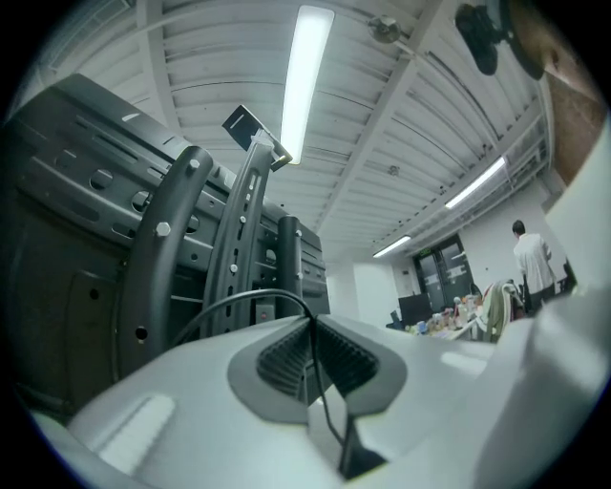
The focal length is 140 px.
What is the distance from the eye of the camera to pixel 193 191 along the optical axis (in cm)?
13.6

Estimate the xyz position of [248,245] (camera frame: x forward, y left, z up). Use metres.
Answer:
(0.234, 0.103, -0.002)

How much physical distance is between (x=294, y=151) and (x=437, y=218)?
3520 millimetres

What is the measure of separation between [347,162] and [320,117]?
0.63 meters

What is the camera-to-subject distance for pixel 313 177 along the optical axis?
1.81 m

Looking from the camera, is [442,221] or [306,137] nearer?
[306,137]

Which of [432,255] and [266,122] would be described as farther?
[432,255]

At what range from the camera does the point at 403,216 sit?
2700mm

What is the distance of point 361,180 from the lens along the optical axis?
1870 millimetres

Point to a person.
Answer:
[534,260]

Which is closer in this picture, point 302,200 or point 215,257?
point 215,257

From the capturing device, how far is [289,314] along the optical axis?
21.6 cm

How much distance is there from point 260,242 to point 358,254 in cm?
406.4

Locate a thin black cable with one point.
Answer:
(252, 293)

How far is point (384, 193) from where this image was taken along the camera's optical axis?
2088 mm

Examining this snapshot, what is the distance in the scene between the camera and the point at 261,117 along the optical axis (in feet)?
3.49

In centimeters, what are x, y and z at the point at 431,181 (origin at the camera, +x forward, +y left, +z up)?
(178.7, -194.8, 101.1)

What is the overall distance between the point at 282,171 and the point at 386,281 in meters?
3.89

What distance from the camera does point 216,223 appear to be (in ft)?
0.64
